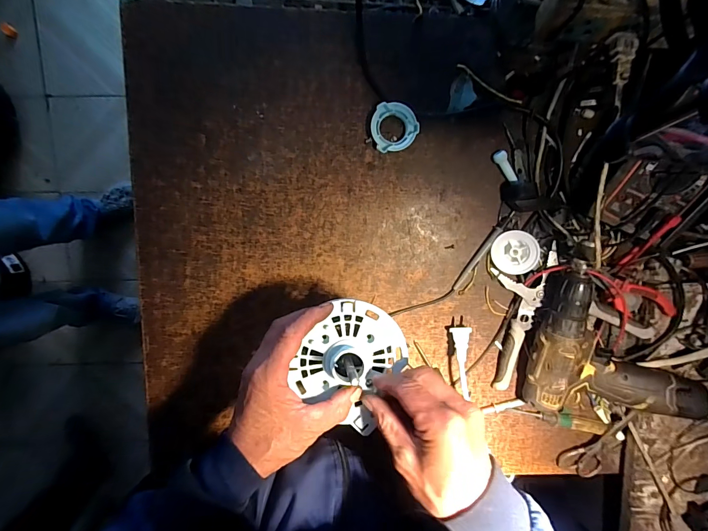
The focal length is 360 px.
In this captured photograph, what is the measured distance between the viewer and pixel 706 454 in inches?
19.61

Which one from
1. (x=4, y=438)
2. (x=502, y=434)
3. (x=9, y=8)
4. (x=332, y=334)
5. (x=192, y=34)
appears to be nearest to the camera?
(x=332, y=334)

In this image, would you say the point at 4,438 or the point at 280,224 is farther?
the point at 4,438

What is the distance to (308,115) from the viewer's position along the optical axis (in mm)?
427

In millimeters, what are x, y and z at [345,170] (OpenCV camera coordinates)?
(-11, -115, 439)

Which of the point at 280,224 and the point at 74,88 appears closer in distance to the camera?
the point at 280,224

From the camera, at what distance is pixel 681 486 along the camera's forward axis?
1.647 ft

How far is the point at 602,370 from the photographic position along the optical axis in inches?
17.26

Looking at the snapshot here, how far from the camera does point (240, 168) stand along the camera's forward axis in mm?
431

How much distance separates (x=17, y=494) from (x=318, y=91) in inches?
73.53

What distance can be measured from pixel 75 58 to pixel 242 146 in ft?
3.943

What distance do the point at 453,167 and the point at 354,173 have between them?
123 mm

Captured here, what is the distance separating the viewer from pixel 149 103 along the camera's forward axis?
409mm

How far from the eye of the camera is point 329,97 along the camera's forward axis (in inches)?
16.74

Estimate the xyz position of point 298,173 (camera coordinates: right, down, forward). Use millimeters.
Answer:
(-67, -111, 436)

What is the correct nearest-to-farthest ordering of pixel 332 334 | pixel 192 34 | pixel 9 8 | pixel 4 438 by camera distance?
pixel 332 334 → pixel 192 34 → pixel 9 8 → pixel 4 438

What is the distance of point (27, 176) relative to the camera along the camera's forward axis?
3.851ft

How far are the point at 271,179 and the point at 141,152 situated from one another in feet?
0.484

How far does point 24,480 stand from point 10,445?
5.94 inches

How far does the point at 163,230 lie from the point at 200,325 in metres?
0.124

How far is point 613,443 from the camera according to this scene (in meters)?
0.524

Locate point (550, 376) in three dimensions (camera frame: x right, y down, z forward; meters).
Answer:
(0.239, 0.135, 0.441)

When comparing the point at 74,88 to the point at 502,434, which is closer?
the point at 502,434
